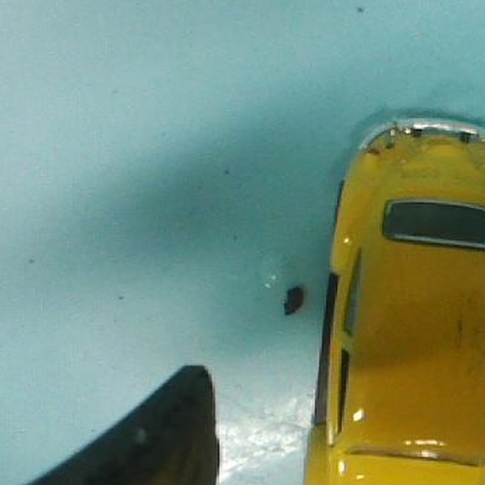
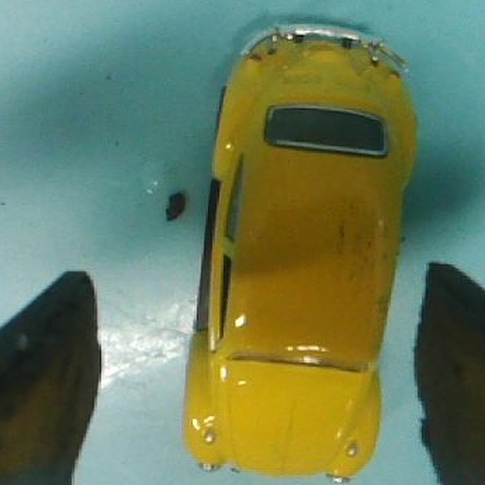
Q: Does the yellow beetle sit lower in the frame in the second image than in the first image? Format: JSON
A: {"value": "no"}
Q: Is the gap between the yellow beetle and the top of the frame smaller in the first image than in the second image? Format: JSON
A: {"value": "no"}
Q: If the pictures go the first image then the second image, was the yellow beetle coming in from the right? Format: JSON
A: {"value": "yes"}
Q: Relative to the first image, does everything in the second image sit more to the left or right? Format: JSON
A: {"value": "left"}
